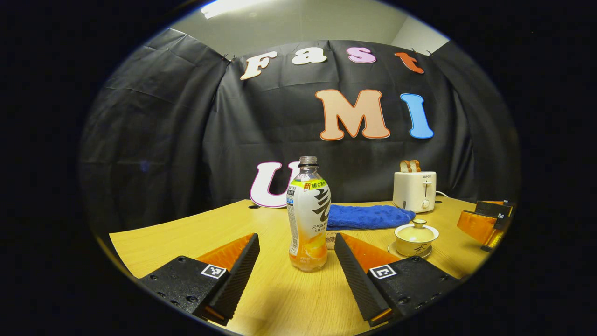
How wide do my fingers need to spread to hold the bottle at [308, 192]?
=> About 5.0 cm.
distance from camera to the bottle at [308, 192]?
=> About 16.6 cm.
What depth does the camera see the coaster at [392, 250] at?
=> About 19.6 cm.
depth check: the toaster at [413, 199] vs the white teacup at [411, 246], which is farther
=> The toaster.
